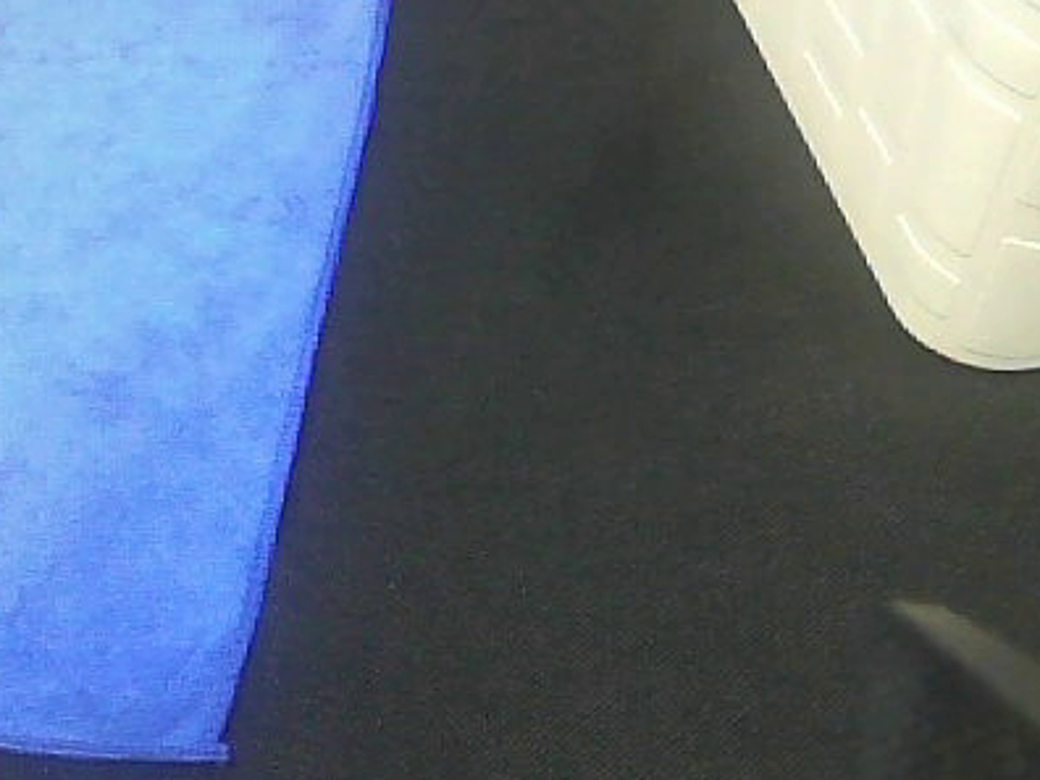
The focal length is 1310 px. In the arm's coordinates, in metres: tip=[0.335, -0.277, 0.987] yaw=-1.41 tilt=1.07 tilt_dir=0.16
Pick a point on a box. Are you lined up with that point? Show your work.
Box: at (999, 51)
Where the gripper would land if lowered straight down: below the image
Error right in the image: about 0.158 m
Error up in the image: about 0.219 m
Image right, in the arm's axes = (cos(yaw), sin(yaw)) = (cos(-1.41), sin(-1.41)) = (0.160, -0.987)
Image up, in the arm's axes = (-sin(yaw), cos(yaw)) = (0.987, 0.160)
Move = error right * image right + error up * image up = 0.158 * (0.160, -0.987) + 0.219 * (0.987, 0.160) = (0.241, -0.121) m
Target = tip + move = (0.335, -0.277) + (0.241, -0.121) = (0.576, -0.398) m
Length of the move = sqrt(0.241^2 + (-0.121)^2) = 0.270 m
Lined up (within 0.02 m)? 0.270 >= 0.02, so no
